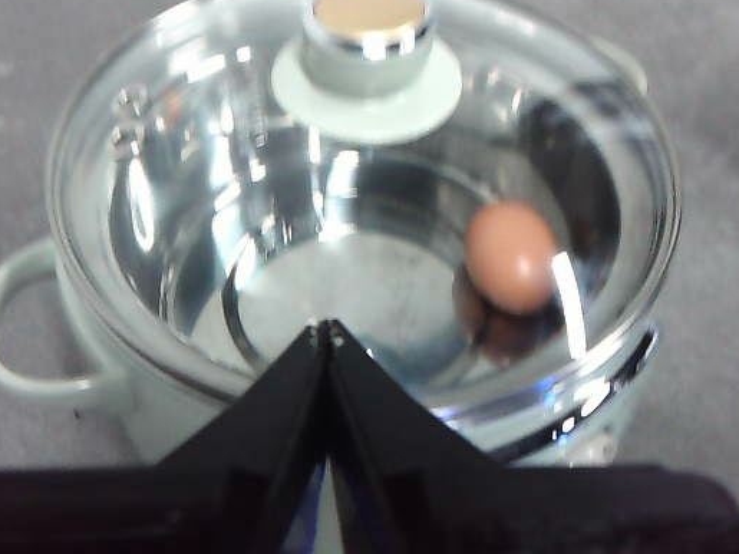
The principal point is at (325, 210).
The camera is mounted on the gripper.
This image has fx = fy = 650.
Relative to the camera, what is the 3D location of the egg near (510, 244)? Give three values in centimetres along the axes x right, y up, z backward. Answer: [8.3, -1.5, -29.4]
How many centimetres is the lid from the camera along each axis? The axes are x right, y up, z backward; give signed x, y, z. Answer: [6.0, -1.6, -36.0]
